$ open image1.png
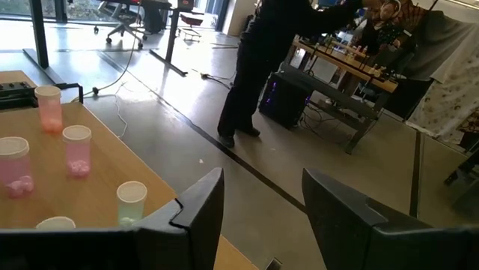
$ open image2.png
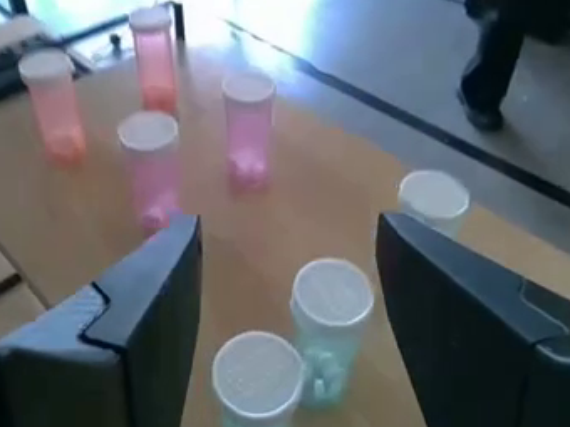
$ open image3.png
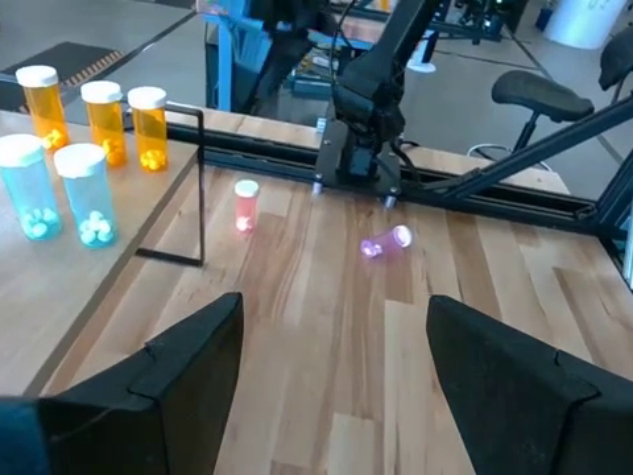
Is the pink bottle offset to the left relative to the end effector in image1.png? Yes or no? Yes.
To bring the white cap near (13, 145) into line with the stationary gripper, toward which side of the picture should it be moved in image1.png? right
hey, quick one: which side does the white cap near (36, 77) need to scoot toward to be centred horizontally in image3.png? right
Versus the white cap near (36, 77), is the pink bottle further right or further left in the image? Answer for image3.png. right
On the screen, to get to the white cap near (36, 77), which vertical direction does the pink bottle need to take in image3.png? up
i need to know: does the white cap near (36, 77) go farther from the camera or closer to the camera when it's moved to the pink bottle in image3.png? farther
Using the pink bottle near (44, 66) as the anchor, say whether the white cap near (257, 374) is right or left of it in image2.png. right
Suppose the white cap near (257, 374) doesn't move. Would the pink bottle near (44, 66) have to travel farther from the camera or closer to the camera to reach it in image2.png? closer
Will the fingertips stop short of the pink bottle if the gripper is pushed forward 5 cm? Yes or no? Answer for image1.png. Yes.
